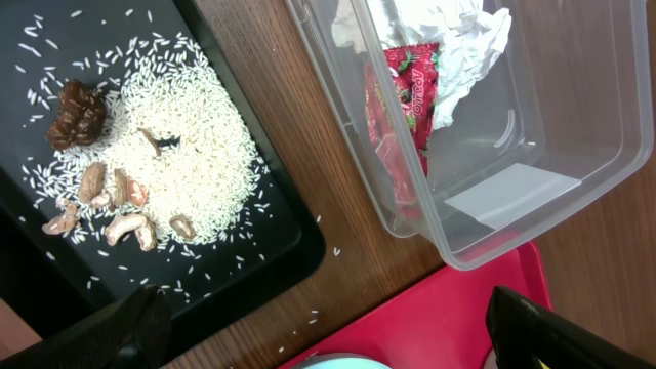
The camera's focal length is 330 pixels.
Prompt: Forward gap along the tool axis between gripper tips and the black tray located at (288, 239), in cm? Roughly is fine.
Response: ~16 cm

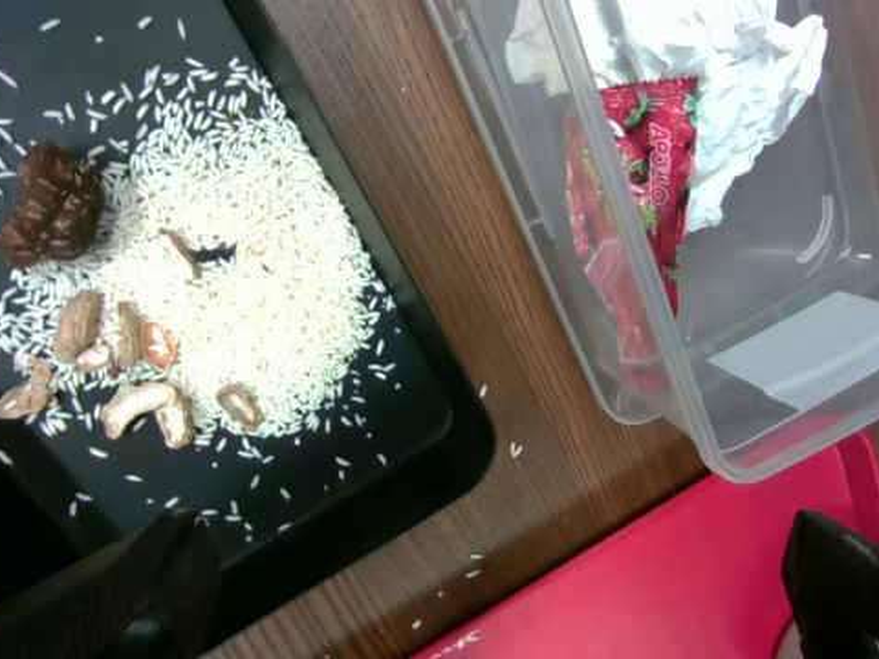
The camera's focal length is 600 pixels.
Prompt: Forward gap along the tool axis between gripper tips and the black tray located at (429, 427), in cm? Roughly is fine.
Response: ~16 cm

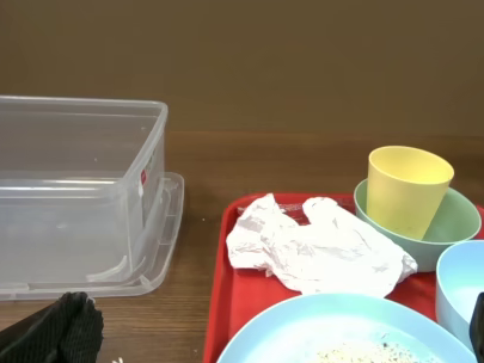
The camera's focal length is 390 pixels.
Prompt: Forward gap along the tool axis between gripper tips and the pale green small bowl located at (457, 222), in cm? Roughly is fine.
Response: ~25 cm

